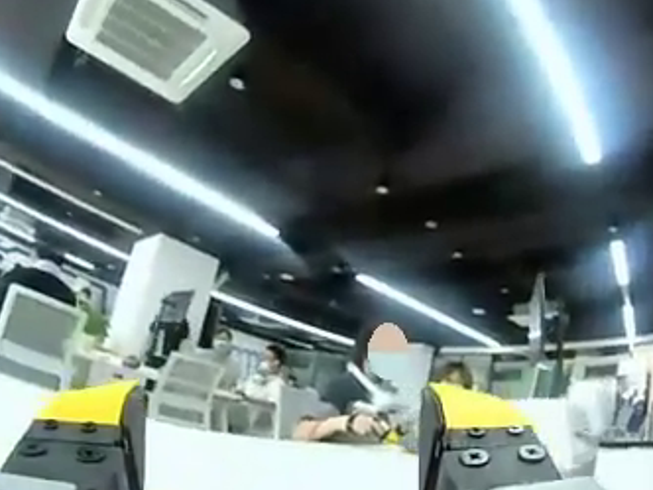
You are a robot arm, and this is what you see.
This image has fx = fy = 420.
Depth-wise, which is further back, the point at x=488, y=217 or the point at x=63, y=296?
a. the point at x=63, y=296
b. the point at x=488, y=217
b
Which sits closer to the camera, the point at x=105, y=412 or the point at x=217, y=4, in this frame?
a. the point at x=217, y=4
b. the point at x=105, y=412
b
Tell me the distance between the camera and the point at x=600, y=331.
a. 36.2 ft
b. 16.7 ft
b
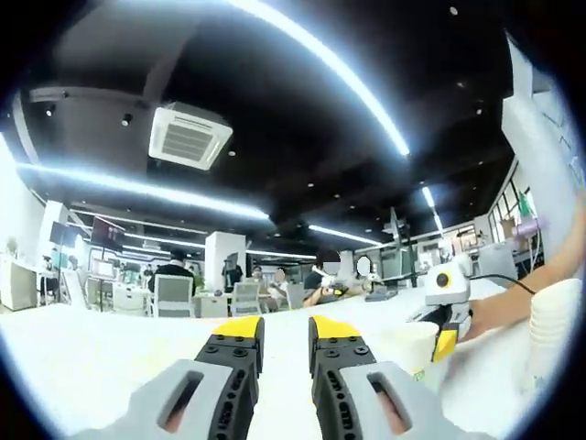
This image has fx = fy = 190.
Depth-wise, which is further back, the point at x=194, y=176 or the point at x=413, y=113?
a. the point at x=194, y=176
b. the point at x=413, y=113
a
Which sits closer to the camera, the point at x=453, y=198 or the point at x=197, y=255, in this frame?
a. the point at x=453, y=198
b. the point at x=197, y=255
a
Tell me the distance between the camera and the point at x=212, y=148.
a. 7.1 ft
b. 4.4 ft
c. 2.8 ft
a
